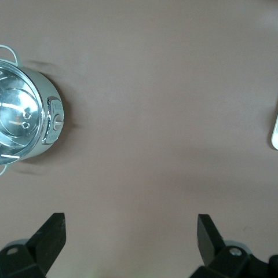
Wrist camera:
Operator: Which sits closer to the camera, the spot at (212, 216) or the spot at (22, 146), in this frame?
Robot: The spot at (22, 146)
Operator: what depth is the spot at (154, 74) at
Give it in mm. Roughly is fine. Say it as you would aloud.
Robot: Six hundred twenty-seven millimetres
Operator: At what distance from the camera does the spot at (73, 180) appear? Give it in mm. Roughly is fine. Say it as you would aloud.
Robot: Six hundred seventy millimetres
